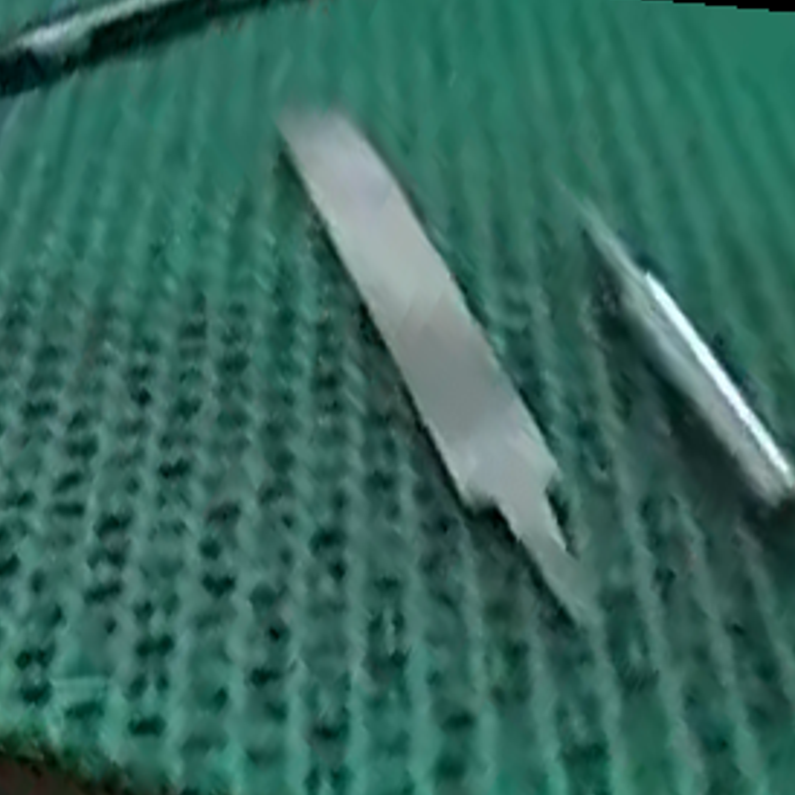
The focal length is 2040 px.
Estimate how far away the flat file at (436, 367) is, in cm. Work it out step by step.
Edge pixels: (307, 106), (588, 625)
Actual size: about 12.4 cm
Size in pixels = sqrt((588 - 307)^2 + (625 - 106)^2) = 590 px
Depth = focal length * actual size / size in pixels = 2040 * 12.4 / 590 = 42.9 cm
